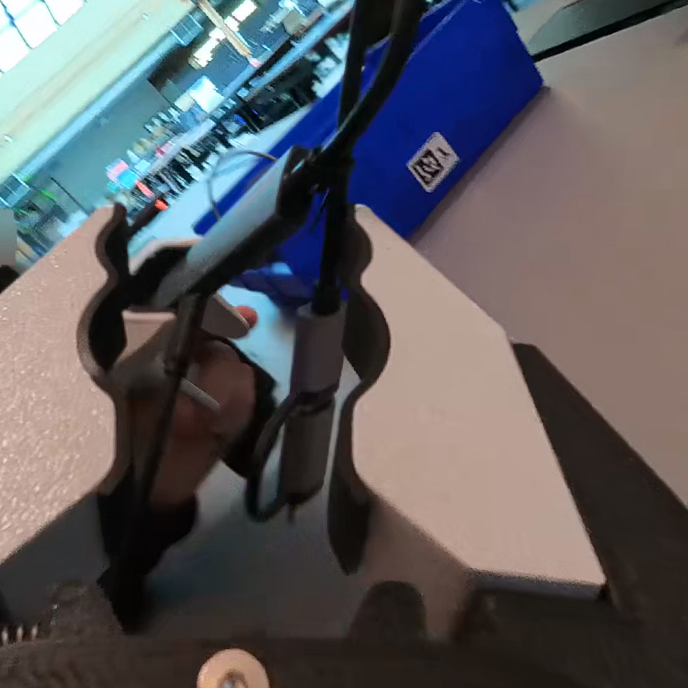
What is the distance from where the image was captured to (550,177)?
41.6 cm

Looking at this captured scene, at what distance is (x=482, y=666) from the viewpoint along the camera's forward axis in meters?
0.06

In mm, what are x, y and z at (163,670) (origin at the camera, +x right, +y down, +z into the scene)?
(-16, 26, 53)

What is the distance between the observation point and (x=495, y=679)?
58mm

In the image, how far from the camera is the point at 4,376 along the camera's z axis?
79 mm

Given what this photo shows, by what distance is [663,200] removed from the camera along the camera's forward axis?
0.32m

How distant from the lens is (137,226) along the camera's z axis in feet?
9.55

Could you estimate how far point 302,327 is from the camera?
0.542 ft

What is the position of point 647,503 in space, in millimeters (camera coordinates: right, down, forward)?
(32, 17, 79)

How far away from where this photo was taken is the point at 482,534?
7.3 centimetres

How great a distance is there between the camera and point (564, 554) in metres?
0.07
